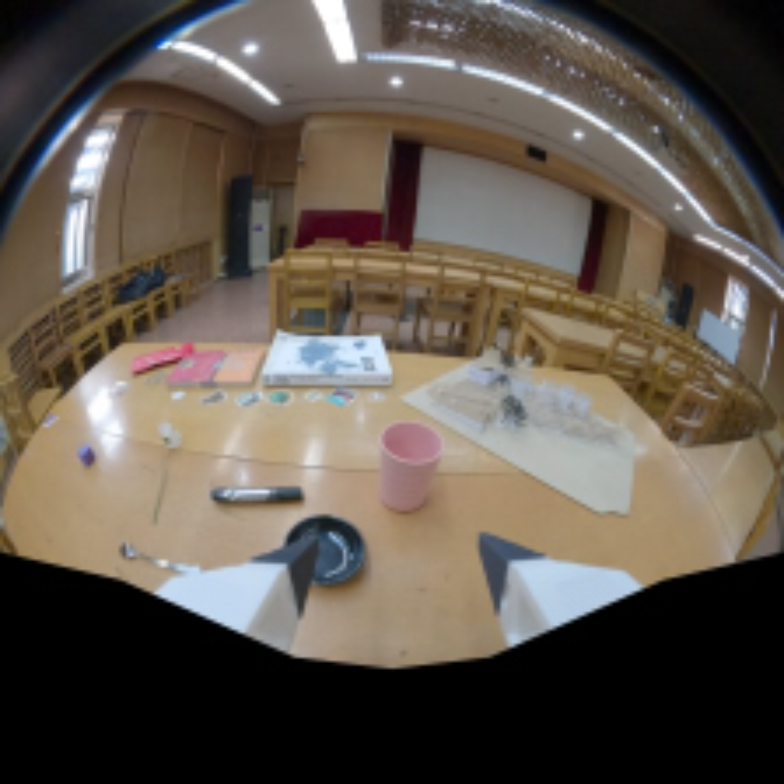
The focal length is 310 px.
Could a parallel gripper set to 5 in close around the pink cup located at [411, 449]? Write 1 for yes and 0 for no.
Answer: 1
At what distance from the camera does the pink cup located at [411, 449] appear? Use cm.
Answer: About 42.2 cm from the camera.
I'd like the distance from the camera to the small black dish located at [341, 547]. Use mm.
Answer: It's roughly 330 mm from the lens.
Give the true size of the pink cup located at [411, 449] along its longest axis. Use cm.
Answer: around 11.3 cm
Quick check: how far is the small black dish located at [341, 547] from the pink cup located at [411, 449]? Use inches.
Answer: About 6.5 in apart.
